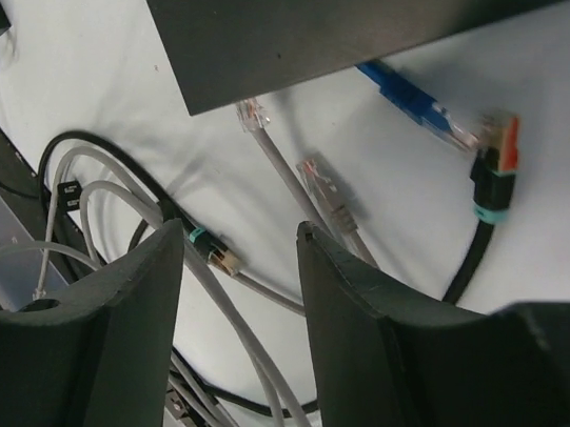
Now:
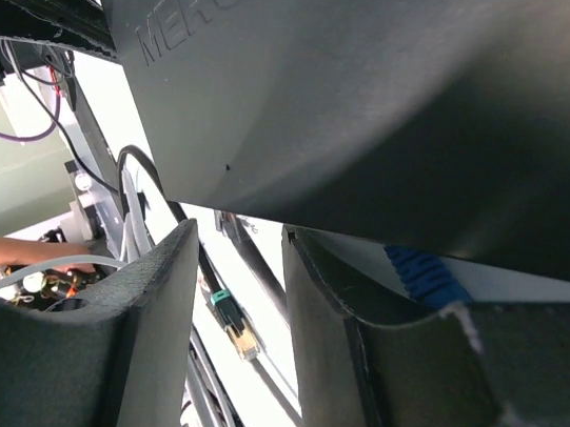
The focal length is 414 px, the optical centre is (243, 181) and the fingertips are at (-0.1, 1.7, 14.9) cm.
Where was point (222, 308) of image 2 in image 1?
[203, 240]
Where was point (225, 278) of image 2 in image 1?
[200, 217]
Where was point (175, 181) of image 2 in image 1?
[205, 89]
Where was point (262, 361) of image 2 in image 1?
[248, 274]
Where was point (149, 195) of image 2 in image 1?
[89, 178]
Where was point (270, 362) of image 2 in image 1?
[254, 272]
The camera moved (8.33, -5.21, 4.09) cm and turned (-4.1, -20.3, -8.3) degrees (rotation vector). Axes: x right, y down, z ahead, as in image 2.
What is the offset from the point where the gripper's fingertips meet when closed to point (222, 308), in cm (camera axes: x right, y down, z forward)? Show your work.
Same point in image 1: (203, 240)
Lens distortion: small
Without the rotation = (203, 240) rotated by (4.1, 20.3, 8.3) degrees = (345, 215)
Parallax in x = 345 − 222 = 123 px
Pixels from centre = 345 − 243 = 102 px
Depth = (focal length × move right − pixels from centre × move ahead) / parallax = (414 × 8.33 − 102 × 4.09) / 123 = (3448.62 − 417.18) / 123 = 3031.44 / 123 = 24.6 cm
Right of the camera = (x − centre x) × depth / focal length = (222 − 243) × 24.6 / 414 = -1.2 cm
Down from the camera = (y − centre y) × depth / focal length = (308 − 181) × 24.6 / 414 = 7.5 cm
Offset = (right, down, depth) − fingertips = (-1.2, 7.5, 24.6) − (-0.1, 1.7, 14.9) = (-1.1, 5.8, 9.7) cm
Between the fingers? no
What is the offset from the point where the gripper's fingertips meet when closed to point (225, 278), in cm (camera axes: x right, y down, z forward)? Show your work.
Same point in image 1: (200, 217)
Lens distortion: small
Without the rotation = (200, 217) rotated by (4.1, 20.3, 8.3) degrees = (346, 192)
Parallax in x = 346 − 225 = 121 px
Pixels from centre = 346 − 243 = 103 px
Depth = (focal length × move right − pixels from centre × move ahead) / parallax = (414 × 8.33 − 103 × 4.09) / 121 = (3448.62 − 421.27) / 121 = 3027.35 / 121 = 25.0 cm
Right of the camera = (x − centre x) × depth / focal length = (225 − 243) × 25.0 / 414 = -1.1 cm
Down from the camera = (y − centre y) × depth / focal length = (278 − 181) × 25.0 / 414 = 5.9 cm
Offset = (right, down, depth) − fingertips = (-1.1, 5.9, 25.0) − (-0.1, 1.7, 14.9) = (-1.0, 4.2, 10.1) cm
Between the fingers? no
